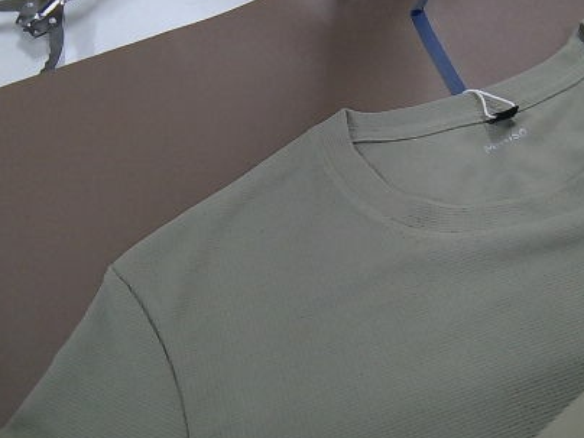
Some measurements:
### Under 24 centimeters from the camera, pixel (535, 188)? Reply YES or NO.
NO

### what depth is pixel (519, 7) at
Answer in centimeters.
About 44.7 centimeters

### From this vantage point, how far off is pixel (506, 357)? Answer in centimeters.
About 32.8 centimeters

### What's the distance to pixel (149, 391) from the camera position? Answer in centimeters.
About 34.7 centimeters

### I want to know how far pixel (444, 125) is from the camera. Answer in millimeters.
About 406 millimeters

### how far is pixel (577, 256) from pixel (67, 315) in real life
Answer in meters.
About 0.281 meters

